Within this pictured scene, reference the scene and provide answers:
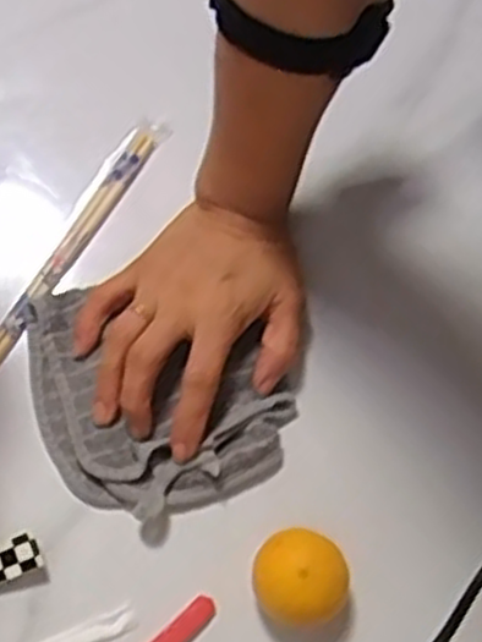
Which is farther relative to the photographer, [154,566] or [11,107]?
[11,107]

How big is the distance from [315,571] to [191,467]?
0.086 meters

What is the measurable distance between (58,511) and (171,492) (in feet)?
0.206

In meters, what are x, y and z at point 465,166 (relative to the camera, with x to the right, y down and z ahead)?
(0.134, -0.092, 0.595)

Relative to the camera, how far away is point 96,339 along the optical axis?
1.672 ft

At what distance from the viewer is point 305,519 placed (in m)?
0.505

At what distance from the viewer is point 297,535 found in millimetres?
465

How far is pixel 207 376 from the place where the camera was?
0.477 metres

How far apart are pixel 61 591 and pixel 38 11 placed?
1.212 feet

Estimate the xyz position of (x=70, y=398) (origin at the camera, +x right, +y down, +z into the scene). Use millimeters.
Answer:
(-96, 43, 502)

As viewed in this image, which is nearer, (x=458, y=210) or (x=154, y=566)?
(x=154, y=566)

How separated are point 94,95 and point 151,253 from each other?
0.126 meters

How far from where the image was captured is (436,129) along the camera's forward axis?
1.970 ft

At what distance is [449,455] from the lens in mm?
526

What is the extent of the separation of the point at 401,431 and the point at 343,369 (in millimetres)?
47

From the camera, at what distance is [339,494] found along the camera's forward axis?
1.680ft

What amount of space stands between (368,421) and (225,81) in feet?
0.664

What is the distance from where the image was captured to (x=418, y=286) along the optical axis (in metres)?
0.562

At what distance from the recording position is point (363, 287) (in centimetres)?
55.4

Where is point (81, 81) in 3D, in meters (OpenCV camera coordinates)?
(-0.102, -0.151, 0.585)
